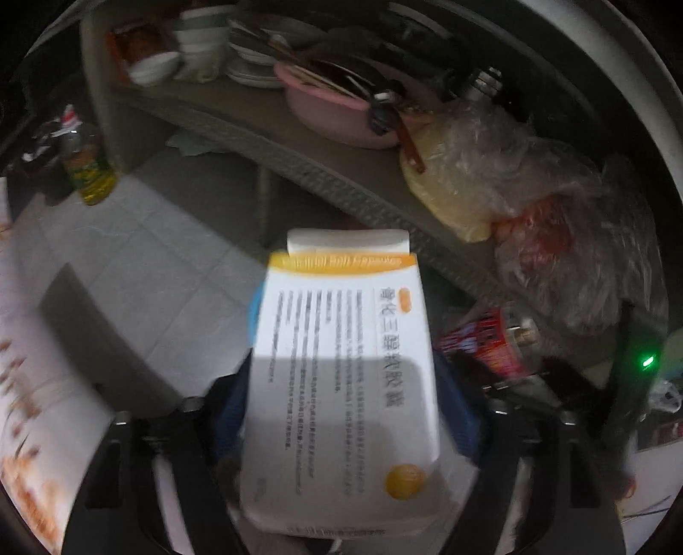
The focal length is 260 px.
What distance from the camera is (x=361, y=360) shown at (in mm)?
92

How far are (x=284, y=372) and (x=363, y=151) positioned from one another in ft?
1.158

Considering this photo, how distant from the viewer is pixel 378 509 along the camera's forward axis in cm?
6.1

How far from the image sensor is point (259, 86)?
1.192 ft

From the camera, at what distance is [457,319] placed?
630 millimetres

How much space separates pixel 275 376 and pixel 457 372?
6.8 cm

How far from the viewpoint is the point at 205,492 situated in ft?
0.132

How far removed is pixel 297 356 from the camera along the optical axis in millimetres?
93

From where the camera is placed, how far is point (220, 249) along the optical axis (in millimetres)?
607

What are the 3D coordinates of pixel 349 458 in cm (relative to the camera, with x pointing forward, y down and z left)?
(7.2, 5.5, -0.3)

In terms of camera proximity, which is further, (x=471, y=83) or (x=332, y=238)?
(x=471, y=83)

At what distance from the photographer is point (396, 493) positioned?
0.065 meters

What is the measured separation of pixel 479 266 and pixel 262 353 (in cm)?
32.2

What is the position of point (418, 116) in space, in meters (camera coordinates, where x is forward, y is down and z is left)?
(0.275, -0.219, -0.099)

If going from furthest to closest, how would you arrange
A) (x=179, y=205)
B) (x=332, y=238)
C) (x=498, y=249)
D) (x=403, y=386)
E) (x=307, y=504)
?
1. (x=179, y=205)
2. (x=498, y=249)
3. (x=332, y=238)
4. (x=403, y=386)
5. (x=307, y=504)

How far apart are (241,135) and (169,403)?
0.541m

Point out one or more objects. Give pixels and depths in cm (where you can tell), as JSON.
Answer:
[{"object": "medicine box", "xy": [342, 363], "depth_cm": 9.1}, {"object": "blue basket", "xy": [254, 308]}, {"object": "tiled floor", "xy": [171, 256], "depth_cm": 56.6}]

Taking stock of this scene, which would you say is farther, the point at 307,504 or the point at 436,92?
the point at 436,92
